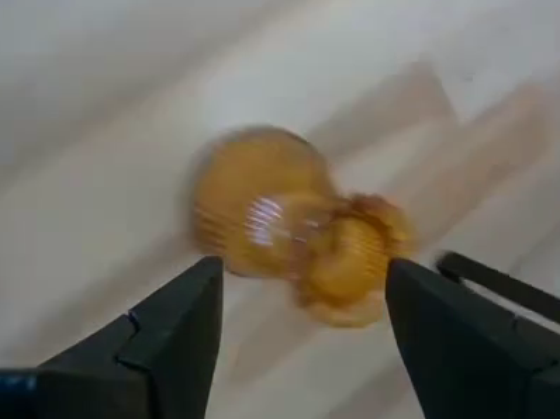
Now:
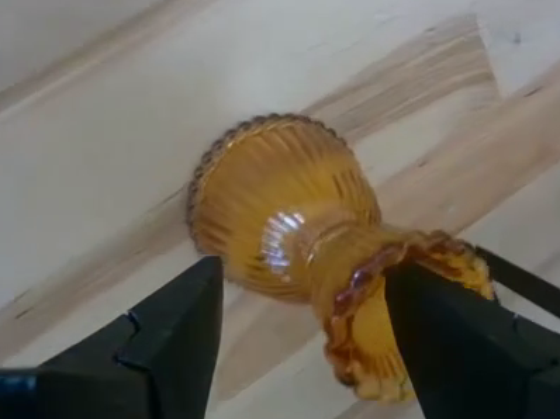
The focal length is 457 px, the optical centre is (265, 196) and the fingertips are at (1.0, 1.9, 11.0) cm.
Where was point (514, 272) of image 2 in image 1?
[490, 273]
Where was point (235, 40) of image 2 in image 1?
[236, 88]
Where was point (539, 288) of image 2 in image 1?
[519, 289]
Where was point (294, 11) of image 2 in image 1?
[283, 65]
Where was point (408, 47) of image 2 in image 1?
[378, 88]
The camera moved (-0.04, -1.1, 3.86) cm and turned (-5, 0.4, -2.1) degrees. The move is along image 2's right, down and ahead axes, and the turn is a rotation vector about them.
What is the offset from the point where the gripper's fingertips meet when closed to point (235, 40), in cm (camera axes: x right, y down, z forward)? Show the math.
Same point in image 1: (236, 88)
Lens distortion: small
With the camera's turn undone = (236, 88) rotated by (5, -0.4, 2.1) degrees = (237, 44)
Parallax in y = 44 - 40 = 4 px, too small to triangulate
Depth by eye ≈ 15.7 cm
Right of the camera = (x - centre x) × depth / focal length = (235 - 265) × 15.7 / 457 = -1.0 cm
Down from the camera = (y - centre y) × depth / focal length = (40 - 196) × 15.7 / 457 = -5.4 cm
Offset = (right, down, depth) - fingertips = (-1.0, -5.4, 15.7) - (1.0, 1.9, 11.0) = (-2.0, -7.3, 4.7) cm
Between the fingers? no
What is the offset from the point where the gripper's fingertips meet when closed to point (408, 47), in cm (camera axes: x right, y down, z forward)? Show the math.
Same point in image 1: (378, 88)
Lens distortion: small
With the camera's turn undone = (378, 88) rotated by (5, -0.4, 2.1) degrees = (382, 49)
Parallax in x = 382 - 408 = -26 px
Pixels from centre = 382 - 265 = 117 px
Depth = (focal length × move right - pixels from centre × move ahead) / parallax = (457 × (-0.04) - 117 × 3.86) / (-26) = (-18.28 - 451.62) / (-26) = -469.9 / (-26) = 18.1 cm
Right of the camera = (x - centre x) × depth / focal length = (408 - 265) × 18.1 / 457 = 5.7 cm
Down from the camera = (y - centre y) × depth / focal length = (47 - 196) × 18.1 / 457 = -5.9 cm
Offset = (right, down, depth) - fingertips = (5.7, -5.9, 18.1) - (1.0, 1.9, 11.0) = (4.7, -7.8, 7.1) cm
Between the fingers? no
